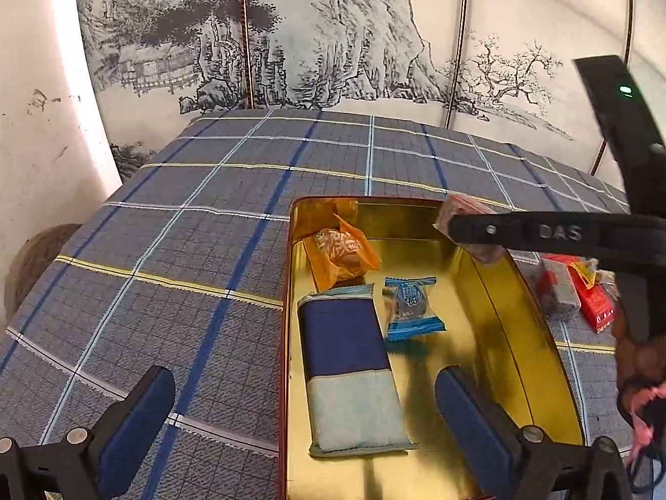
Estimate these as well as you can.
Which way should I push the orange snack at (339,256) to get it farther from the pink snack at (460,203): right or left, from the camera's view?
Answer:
left
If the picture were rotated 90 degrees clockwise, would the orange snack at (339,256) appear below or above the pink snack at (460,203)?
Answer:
above
